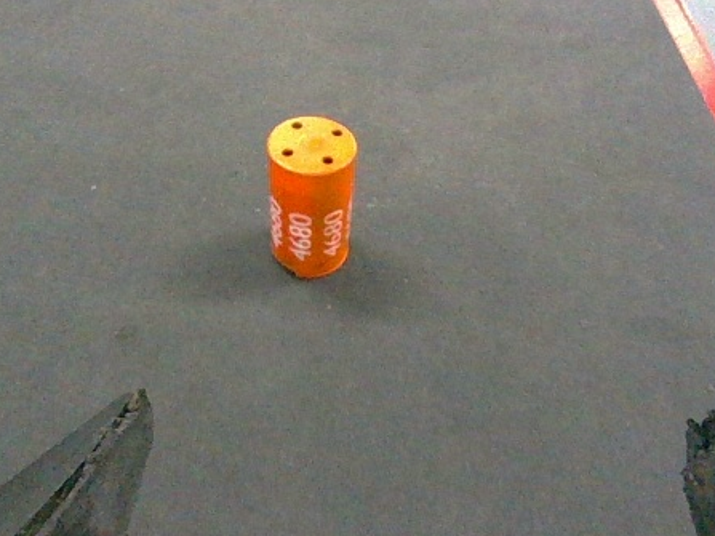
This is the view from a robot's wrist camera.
Q1. How wide must the gripper open to fit around the orange cap?
A1. approx. 4.2 centimetres

Q2. The length of the orange cap is what?
A2. approx. 8.9 centimetres

Q3. I want to know how far the orange cap is from the camera.
A3. approx. 31.3 centimetres

